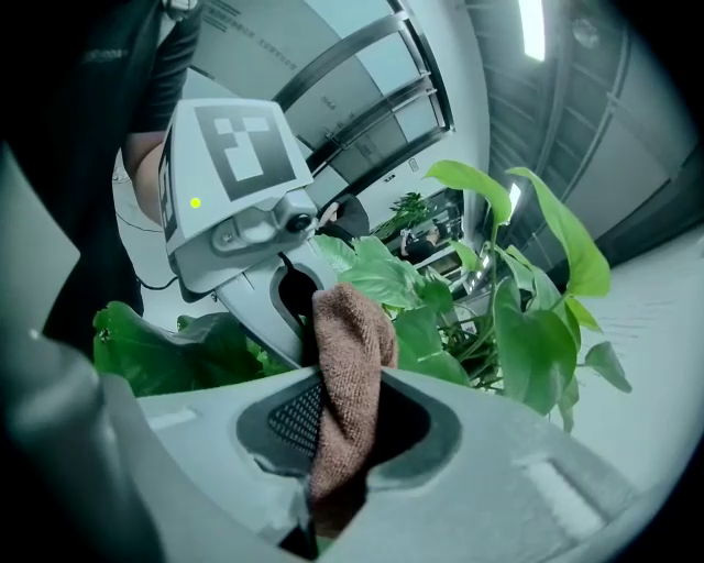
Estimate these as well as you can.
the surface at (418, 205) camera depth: 257.4 centimetres
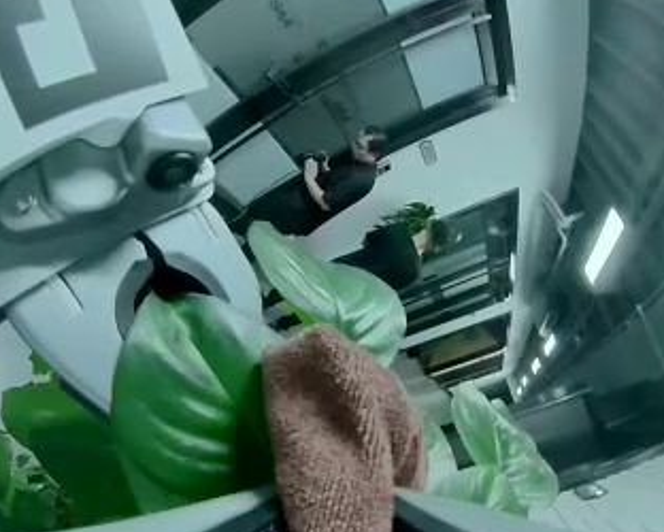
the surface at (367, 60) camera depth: 202.7 centimetres
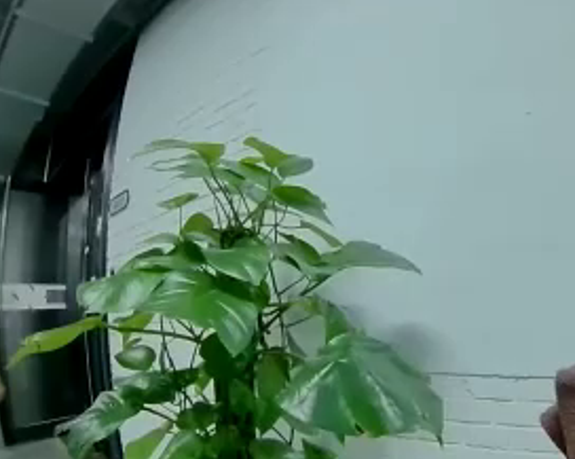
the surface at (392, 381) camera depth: 33.1 centimetres
